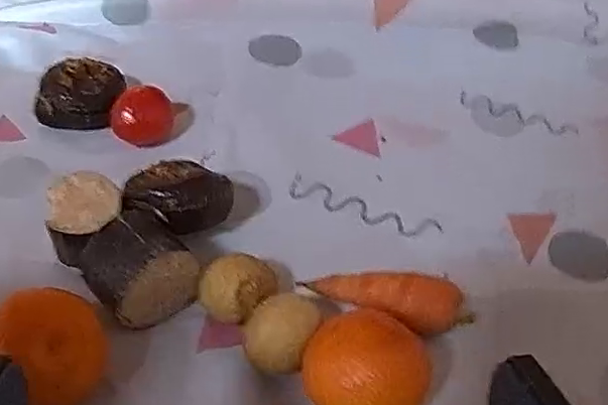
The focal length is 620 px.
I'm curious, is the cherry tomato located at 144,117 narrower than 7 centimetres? yes
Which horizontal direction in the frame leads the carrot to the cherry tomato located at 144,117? left
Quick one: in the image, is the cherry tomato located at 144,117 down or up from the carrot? up
